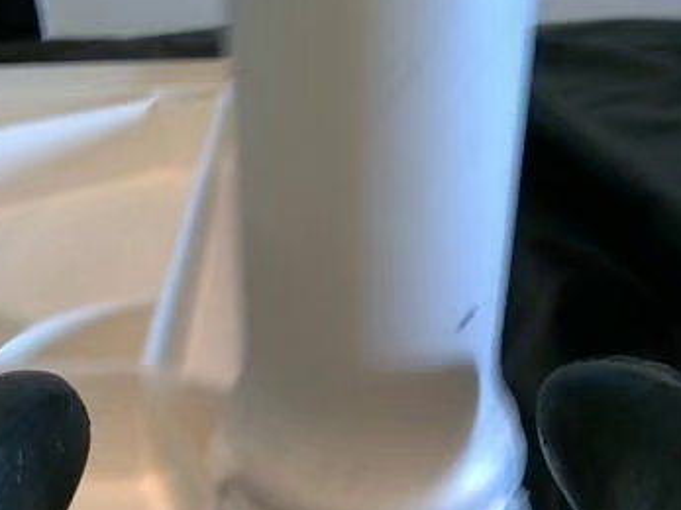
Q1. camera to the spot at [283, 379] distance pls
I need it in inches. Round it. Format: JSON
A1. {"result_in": 4}

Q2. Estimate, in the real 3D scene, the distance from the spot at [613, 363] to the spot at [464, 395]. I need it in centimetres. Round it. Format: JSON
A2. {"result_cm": 2}

